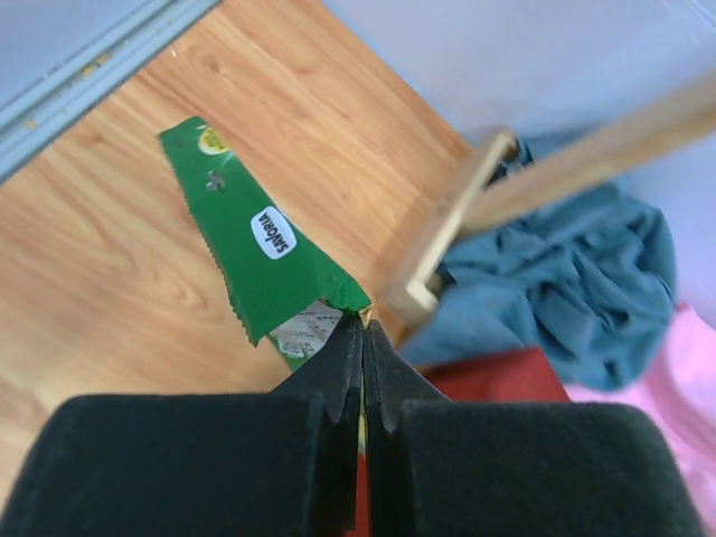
the surface at (x=423, y=251) observed depth ... 39.7cm
measured depth of the surface at (x=397, y=88) ... 48.3cm
estimated depth of the surface at (x=658, y=40) ... 34.7cm
nearest to cam (the surface at (x=601, y=115)|the surface at (x=330, y=388)) ... The surface at (x=330, y=388)
estimated 3D distance, the surface at (x=658, y=40) to the surface at (x=206, y=102) ... 37.7cm
the surface at (x=697, y=187) distance from viewpoint ... 42.5cm
